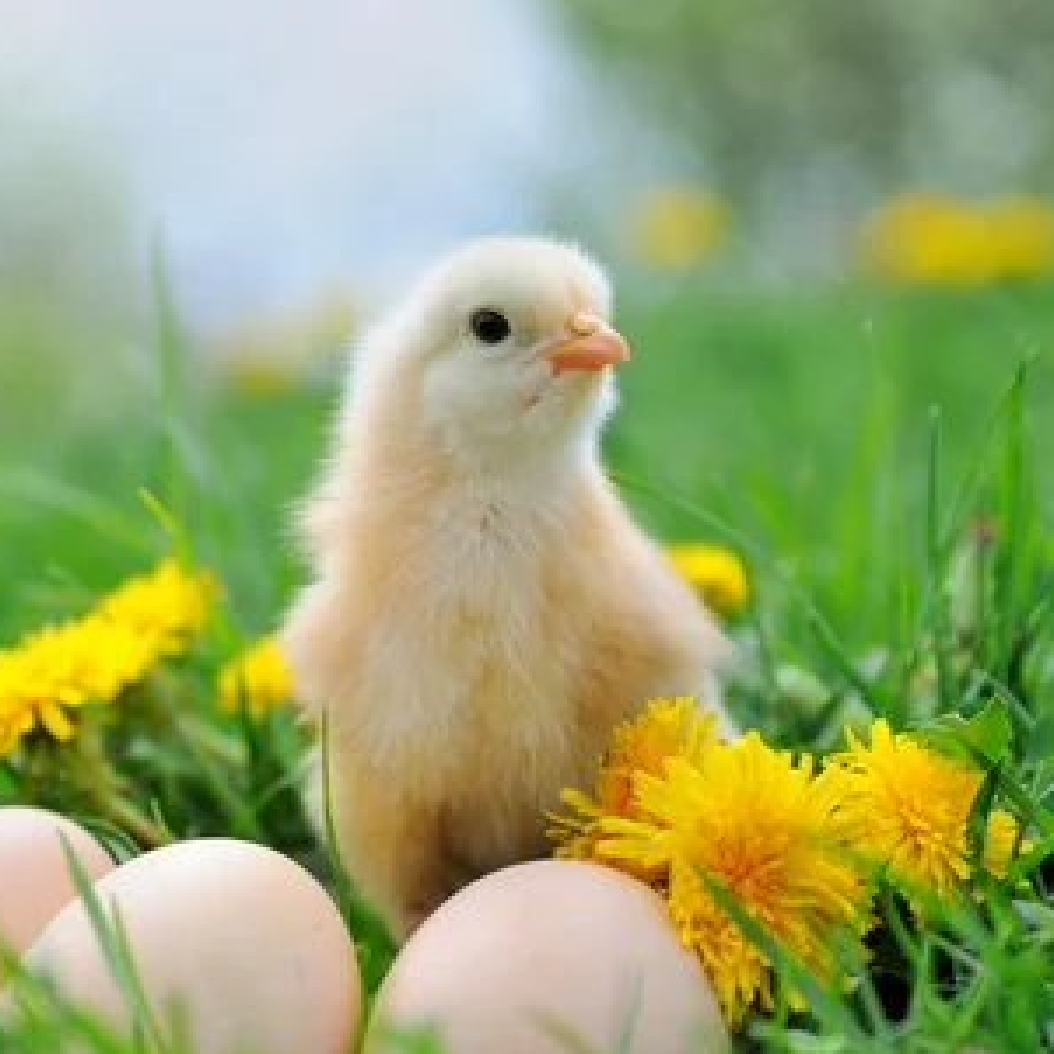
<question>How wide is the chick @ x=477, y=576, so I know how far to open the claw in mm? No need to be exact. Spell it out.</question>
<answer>fifty-eight millimetres</answer>
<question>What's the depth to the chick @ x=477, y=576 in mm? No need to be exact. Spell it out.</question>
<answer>four hundred twenty-three millimetres</answer>
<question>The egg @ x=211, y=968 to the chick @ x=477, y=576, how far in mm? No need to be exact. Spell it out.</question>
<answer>sixty-nine millimetres</answer>
